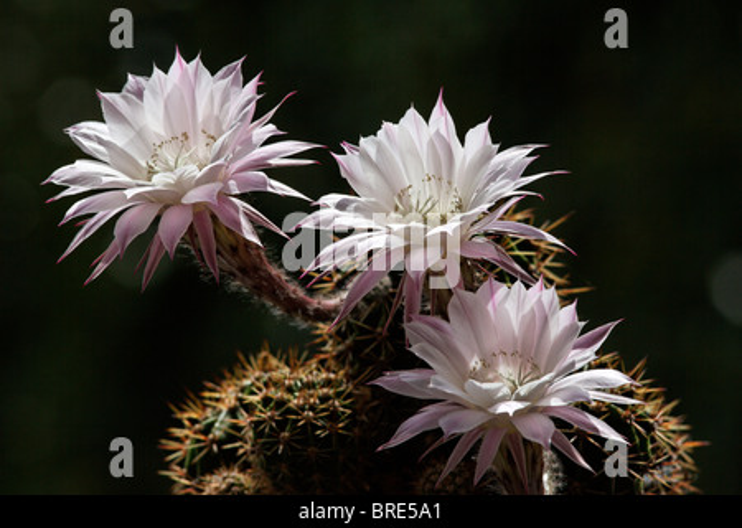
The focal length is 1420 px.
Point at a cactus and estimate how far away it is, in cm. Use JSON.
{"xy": [356, 418], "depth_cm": 54.2}
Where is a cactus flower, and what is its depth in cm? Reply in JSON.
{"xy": [422, 205], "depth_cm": 48.9}
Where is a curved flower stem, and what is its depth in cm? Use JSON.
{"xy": [267, 278], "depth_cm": 51.9}
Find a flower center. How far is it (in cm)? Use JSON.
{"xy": [180, 154], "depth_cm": 51.0}
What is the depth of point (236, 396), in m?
0.576
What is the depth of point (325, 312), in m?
0.541
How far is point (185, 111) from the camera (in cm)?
50.6
